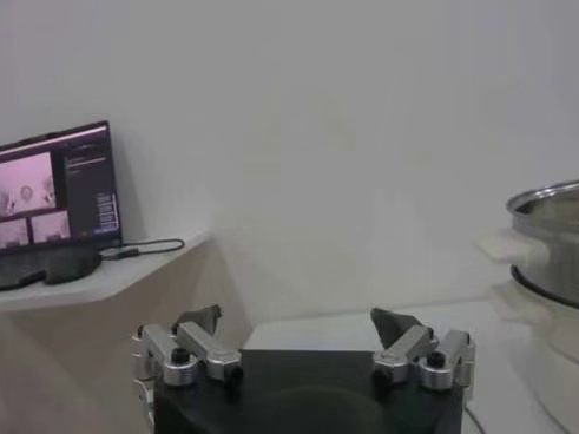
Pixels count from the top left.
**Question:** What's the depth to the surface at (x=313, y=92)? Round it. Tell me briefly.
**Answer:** Estimated at 71 cm.

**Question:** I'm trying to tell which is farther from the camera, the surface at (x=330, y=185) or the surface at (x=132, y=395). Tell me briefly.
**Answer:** The surface at (x=132, y=395) lies farther out.

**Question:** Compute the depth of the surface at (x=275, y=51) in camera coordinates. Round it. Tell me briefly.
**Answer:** 72 cm, roughly.

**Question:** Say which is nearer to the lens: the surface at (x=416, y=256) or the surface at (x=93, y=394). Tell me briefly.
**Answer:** The surface at (x=416, y=256) is in front.

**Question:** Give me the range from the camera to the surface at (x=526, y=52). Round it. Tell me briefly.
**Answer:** Close to 64 cm.

